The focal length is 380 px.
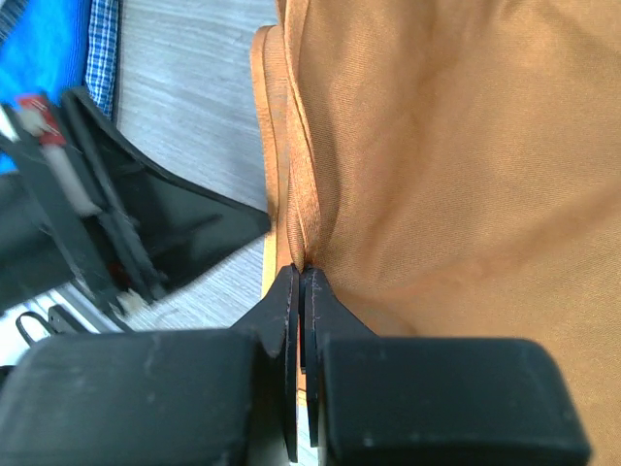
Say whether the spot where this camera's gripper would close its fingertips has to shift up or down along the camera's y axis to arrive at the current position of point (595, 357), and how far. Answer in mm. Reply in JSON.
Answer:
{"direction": "down", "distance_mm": 36}

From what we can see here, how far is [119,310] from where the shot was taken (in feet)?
0.50

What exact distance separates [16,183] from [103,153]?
0.03m

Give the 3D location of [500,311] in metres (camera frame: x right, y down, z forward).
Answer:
(0.088, 0.037, 0.177)

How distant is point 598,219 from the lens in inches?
6.01

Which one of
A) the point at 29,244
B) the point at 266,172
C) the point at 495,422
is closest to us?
the point at 495,422

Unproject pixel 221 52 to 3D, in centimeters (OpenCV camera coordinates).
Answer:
(-5.7, -11.4, 23.9)

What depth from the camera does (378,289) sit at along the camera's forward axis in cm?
18.6

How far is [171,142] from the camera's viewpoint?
281 mm

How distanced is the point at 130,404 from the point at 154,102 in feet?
0.96

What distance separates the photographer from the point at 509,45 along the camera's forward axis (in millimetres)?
156

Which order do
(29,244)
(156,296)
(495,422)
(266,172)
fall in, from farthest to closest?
1. (266,172)
2. (156,296)
3. (29,244)
4. (495,422)

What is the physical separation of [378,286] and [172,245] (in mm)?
104

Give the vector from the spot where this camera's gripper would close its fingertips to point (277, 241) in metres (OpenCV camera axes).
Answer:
(-0.019, -0.012, 0.090)

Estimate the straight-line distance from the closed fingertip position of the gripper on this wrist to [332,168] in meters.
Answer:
0.05

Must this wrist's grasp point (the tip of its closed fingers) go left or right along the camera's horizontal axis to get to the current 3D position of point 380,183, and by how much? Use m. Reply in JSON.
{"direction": "right", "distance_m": 0.034}

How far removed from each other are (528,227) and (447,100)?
2.63 inches

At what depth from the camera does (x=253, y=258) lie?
0.26 meters

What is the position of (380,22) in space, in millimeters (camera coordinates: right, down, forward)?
(28, -84, 151)

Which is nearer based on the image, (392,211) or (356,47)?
(356,47)

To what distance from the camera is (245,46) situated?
22.8 cm

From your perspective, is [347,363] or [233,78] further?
[233,78]

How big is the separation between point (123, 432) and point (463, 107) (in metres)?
0.18

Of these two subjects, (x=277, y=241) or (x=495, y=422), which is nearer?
(x=495, y=422)

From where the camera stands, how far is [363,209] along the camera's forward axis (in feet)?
0.56

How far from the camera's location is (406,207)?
17.9 centimetres

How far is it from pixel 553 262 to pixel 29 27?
39.1 centimetres
